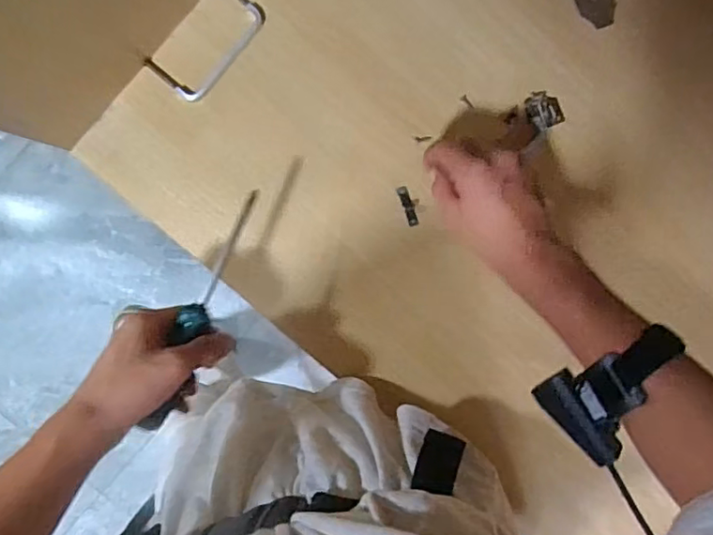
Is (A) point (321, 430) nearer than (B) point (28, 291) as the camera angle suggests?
Yes

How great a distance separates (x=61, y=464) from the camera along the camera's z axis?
35.9cm

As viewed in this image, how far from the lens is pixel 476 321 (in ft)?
1.808

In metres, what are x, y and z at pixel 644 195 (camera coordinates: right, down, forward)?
(0.271, -0.067, 0.550)

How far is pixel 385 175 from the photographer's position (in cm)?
54.0

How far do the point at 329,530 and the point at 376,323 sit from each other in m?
0.235

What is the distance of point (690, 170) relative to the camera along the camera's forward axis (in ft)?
1.849

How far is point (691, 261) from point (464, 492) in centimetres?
32.4

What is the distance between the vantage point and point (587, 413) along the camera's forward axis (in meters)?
0.402

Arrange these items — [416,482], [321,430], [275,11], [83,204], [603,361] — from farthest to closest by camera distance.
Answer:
[83,204]
[275,11]
[321,430]
[416,482]
[603,361]

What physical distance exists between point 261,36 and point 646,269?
0.412 m

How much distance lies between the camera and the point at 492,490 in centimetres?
45.1

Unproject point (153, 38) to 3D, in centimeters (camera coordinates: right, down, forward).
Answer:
(-17.6, -20.0, 52.9)

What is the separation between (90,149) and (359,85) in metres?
0.242

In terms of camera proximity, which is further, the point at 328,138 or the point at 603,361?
the point at 328,138

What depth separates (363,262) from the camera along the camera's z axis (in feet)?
1.792

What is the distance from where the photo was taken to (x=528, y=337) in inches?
21.37

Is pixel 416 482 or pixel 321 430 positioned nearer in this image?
pixel 416 482

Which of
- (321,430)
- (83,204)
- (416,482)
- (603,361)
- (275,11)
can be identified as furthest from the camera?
(83,204)

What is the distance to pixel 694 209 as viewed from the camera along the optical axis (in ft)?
1.852

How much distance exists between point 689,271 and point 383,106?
0.329m

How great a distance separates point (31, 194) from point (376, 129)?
0.968 metres

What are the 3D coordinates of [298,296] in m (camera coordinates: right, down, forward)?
(-0.053, 0.027, 0.549)
